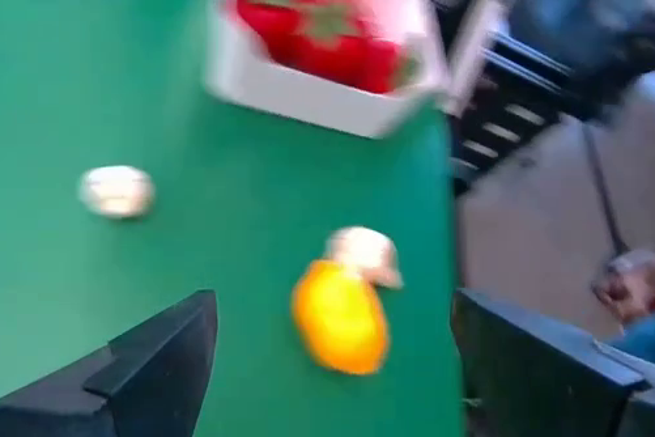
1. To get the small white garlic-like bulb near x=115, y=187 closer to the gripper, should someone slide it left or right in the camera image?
right
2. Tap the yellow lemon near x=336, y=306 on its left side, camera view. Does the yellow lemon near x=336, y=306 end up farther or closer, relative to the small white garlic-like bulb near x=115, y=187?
farther
